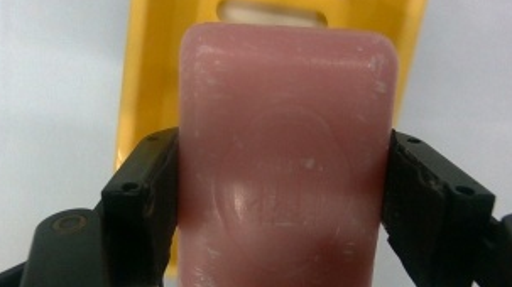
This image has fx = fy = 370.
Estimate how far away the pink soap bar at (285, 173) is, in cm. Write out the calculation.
Actual span ≈ 4.8 cm
Edges: (180, 168), (382, 178)
Apparent span = √((382 − 180)² + (178 − 168)²) = 202 px
Depth = focal length × actual span ÷ apparent span = 370 × 4.8 ÷ 202 = 8.8 cm
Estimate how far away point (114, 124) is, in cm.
16.3
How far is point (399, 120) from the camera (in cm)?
15.8
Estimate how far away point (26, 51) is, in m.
0.157
